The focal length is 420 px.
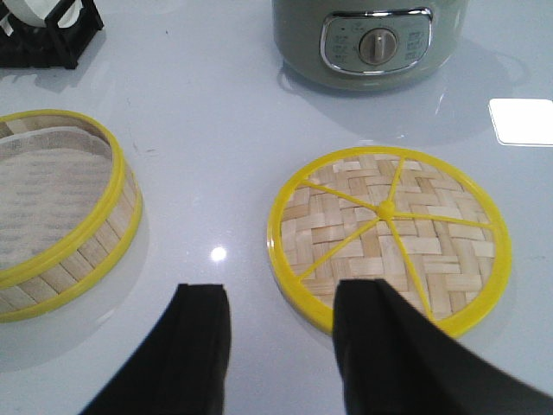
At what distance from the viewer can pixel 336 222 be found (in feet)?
1.292

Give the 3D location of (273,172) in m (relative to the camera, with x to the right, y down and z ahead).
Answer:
(0.000, -0.028, 0.482)

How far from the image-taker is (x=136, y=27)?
696 mm

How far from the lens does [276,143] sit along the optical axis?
51.1 centimetres

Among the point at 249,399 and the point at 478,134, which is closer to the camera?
the point at 249,399

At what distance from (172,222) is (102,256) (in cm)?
7.7

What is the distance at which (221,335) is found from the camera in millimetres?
93

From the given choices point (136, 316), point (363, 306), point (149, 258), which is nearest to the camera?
point (363, 306)

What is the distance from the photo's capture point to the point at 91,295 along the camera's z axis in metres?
0.402

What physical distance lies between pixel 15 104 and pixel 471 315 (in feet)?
2.015

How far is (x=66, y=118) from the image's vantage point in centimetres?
47.1

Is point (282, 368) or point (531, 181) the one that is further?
point (531, 181)

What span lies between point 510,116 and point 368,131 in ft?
0.554

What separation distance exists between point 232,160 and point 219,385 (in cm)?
42.5

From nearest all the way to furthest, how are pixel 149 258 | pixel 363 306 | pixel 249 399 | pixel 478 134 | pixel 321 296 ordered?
1. pixel 363 306
2. pixel 249 399
3. pixel 321 296
4. pixel 149 258
5. pixel 478 134

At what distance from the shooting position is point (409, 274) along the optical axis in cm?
35.8

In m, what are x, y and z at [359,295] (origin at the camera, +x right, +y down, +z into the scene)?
(0.021, 0.024, 0.106)

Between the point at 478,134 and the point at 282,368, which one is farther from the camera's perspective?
the point at 478,134

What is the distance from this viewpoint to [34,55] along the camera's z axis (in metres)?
0.628

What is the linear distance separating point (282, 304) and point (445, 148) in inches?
10.36

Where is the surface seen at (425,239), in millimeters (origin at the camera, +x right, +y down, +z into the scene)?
(133, 37, 373)

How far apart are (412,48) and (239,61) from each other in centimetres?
25.0

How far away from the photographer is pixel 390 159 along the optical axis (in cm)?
45.0
